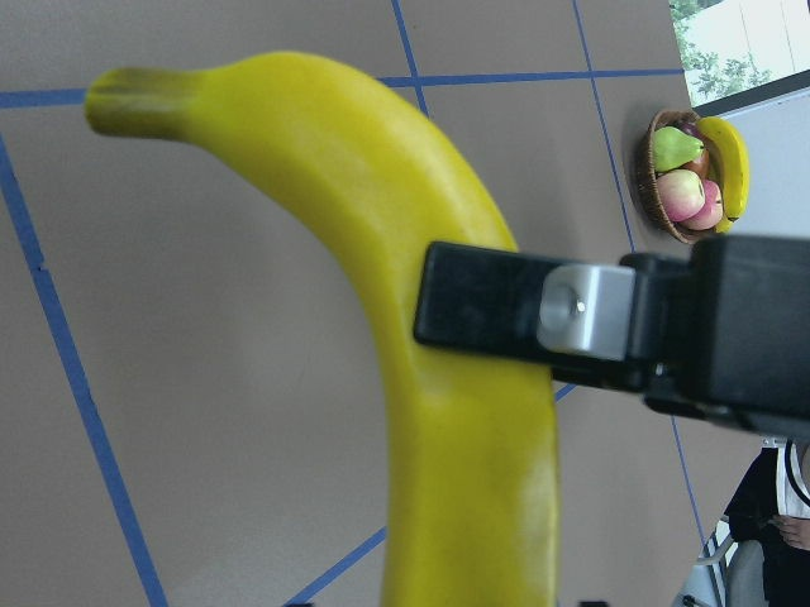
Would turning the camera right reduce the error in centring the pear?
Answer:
Yes.
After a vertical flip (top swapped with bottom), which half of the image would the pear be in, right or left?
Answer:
Right.
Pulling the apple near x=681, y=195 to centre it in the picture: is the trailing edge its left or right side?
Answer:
Right.
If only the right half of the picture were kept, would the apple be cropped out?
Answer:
No.
